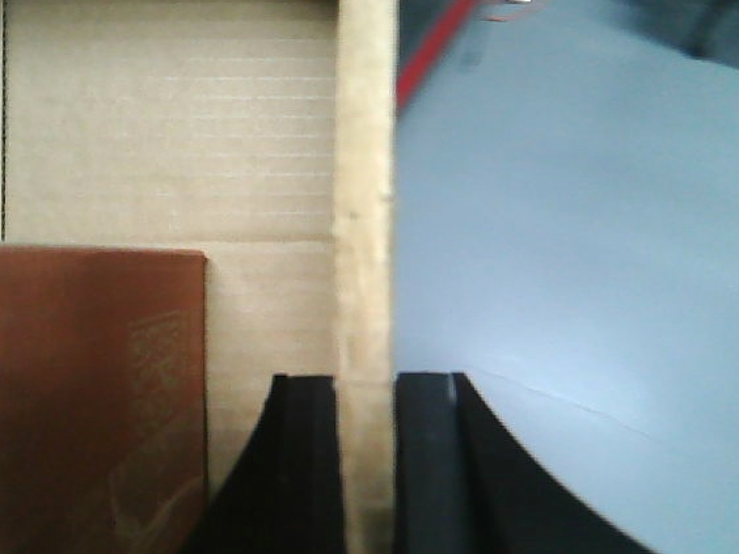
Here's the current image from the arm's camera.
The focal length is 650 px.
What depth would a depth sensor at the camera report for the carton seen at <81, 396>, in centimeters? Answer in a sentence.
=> The photo places the carton seen at <81, 396> at a depth of 19.6 centimetres.
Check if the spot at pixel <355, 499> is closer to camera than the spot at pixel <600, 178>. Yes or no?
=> Yes.
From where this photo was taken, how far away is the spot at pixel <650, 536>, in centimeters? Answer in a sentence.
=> Measured from the camera, the spot at pixel <650, 536> is 105.2 centimetres away.
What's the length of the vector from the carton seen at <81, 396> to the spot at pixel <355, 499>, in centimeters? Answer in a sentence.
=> Measured in 3D, the distance from the carton seen at <81, 396> to the spot at pixel <355, 499> is 13.2 centimetres.
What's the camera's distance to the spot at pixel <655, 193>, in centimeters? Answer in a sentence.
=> The camera sees the spot at pixel <655, 193> at a depth of 111.1 centimetres.
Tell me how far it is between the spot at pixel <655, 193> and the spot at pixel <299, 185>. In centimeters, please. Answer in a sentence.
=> The actual distance between the spot at pixel <655, 193> and the spot at pixel <299, 185> is close to 99.4 centimetres.
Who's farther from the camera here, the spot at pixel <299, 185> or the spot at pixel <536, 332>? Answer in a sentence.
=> Comparing how far the spot at pixel <299, 185> and the spot at pixel <536, 332> are from the camera, the farther is the spot at pixel <536, 332>.
